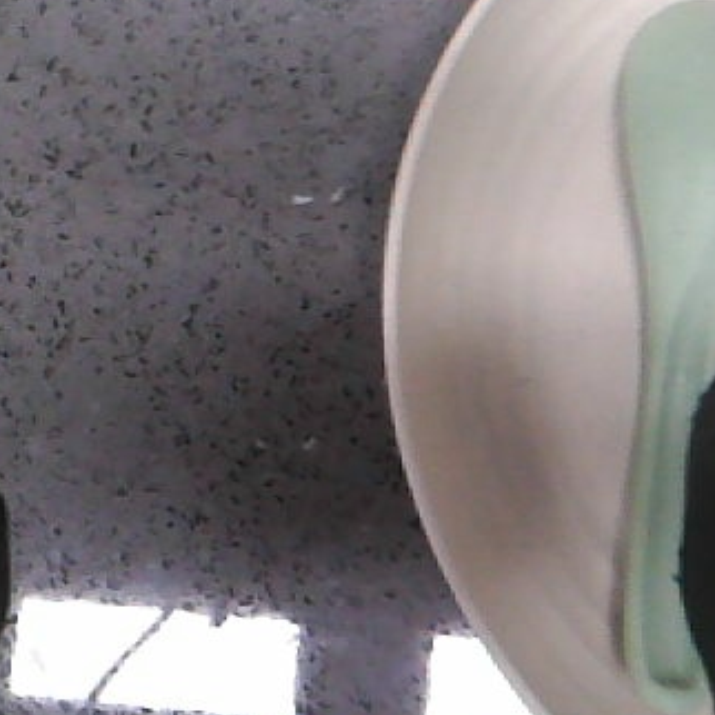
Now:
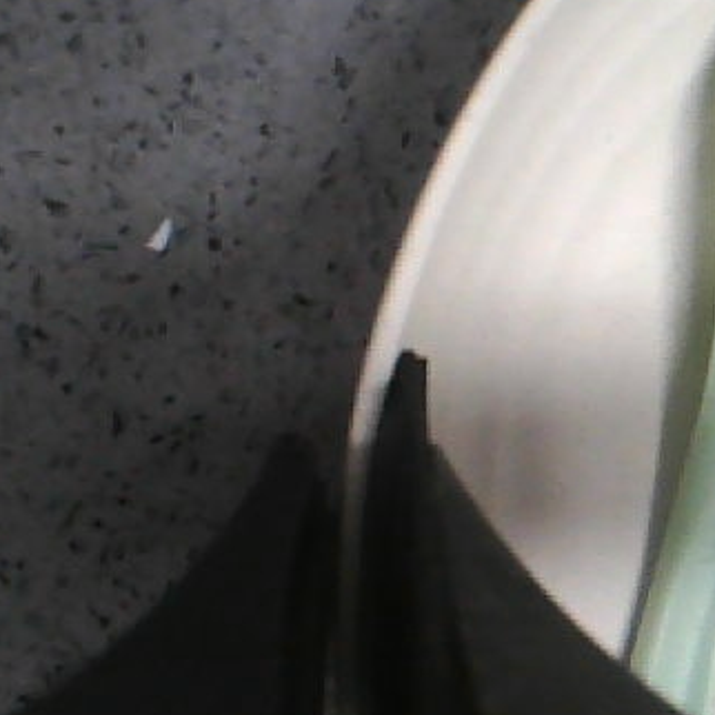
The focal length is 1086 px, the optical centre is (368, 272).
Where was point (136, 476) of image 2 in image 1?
[312, 330]
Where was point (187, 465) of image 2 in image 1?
[343, 327]
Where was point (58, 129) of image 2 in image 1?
[284, 128]
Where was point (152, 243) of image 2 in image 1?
[331, 194]
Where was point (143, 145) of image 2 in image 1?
[330, 138]
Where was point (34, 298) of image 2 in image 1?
[262, 222]
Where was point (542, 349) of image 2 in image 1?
[576, 273]
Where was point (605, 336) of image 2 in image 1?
[625, 270]
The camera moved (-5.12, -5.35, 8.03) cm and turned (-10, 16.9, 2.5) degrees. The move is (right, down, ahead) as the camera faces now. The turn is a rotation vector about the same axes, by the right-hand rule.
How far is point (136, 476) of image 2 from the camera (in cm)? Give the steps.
Same point in image 1: (312, 330)
Lens distortion: small
With the camera's turn undone = (312, 330) rotated by (10, -16.9, -2.5) degrees = (-28, 146)
Shift in y = 146 - 476 = -330 px
Pixels from centre = 146 - 272 = -126 px
Depth = (focal length * move down - pixels from centre * move ahead) / shift = (1086 * (-5.35) - (-126) * 8.03) / (-330) = (-5810.1 - (-1011.78)) / (-330) = -4798.32 / (-330) = 14.5 cm
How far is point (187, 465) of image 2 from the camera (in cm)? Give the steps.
Same point in image 1: (343, 327)
Lens distortion: small
With the camera's turn undone = (343, 327) rotated by (10, -16.9, -2.5) degrees = (7, 142)
Shift in y = 142 - 465 = -323 px
Pixels from centre = 142 - 272 = -130 px
Depth = (focal length * move down - pixels from centre * move ahead) / shift = (1086 * (-5.35) - (-130) * 8.03) / (-323) = (-5810.1 - (-1043.9)) / (-323) = -4766.2 / (-323) = 14.8 cm
